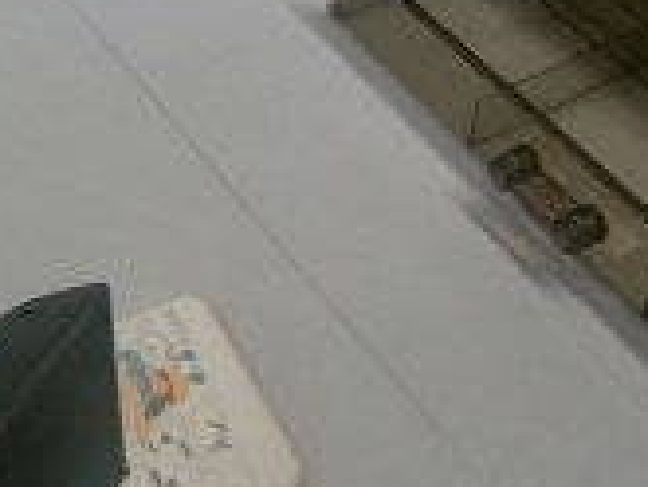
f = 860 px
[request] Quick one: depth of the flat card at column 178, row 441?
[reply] 18.0 centimetres or so.
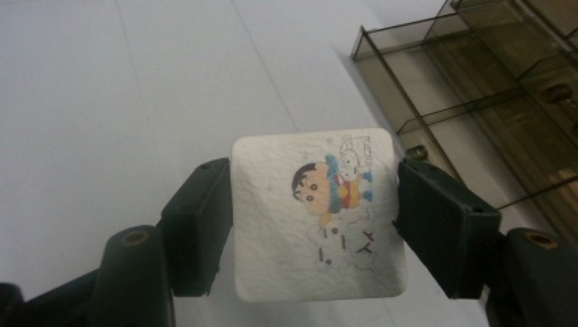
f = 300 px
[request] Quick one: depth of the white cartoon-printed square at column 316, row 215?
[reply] 8.6 centimetres or so.
